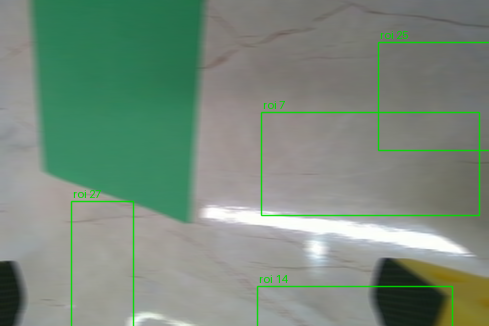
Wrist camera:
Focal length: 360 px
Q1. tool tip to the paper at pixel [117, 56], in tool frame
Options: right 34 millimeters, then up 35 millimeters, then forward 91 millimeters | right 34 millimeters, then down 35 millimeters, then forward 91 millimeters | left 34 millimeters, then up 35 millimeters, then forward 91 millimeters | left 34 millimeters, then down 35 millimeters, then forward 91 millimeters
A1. left 34 millimeters, then up 35 millimeters, then forward 91 millimeters

